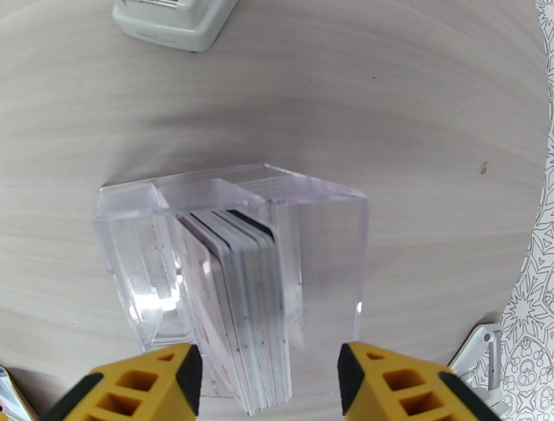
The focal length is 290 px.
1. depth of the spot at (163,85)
12.3 centimetres.
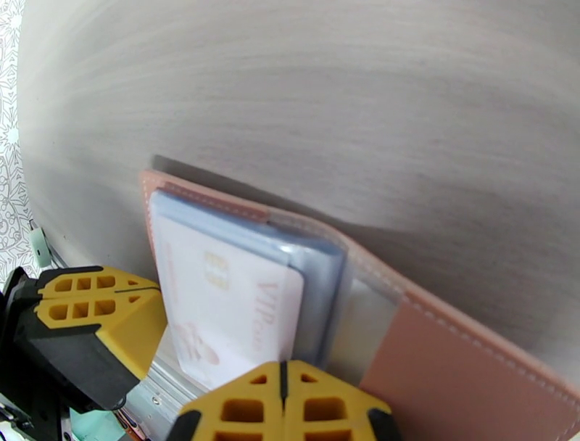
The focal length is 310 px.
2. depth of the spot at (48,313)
9.3 centimetres.
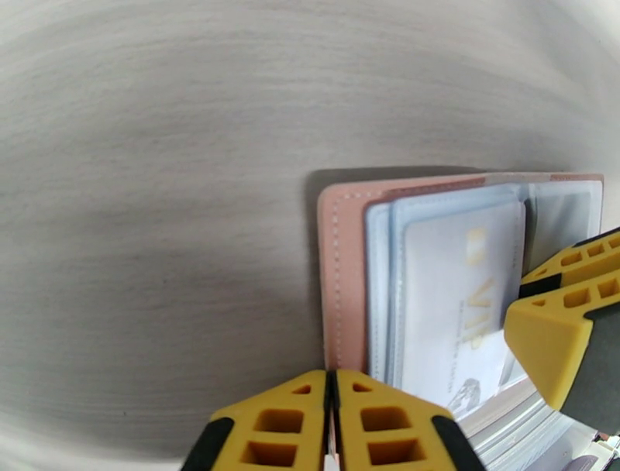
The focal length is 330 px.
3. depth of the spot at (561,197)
11.5 centimetres.
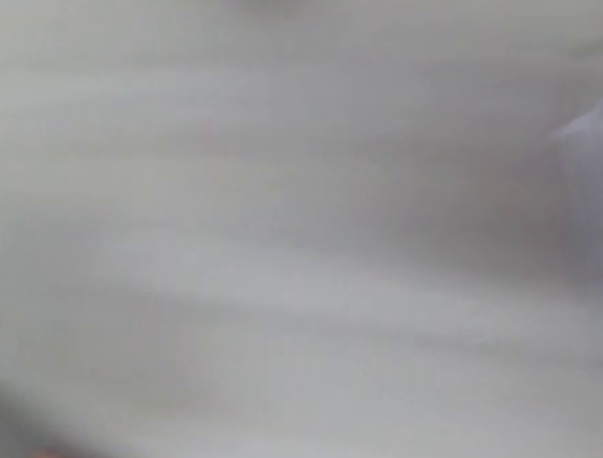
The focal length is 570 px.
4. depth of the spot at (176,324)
25.4 centimetres.
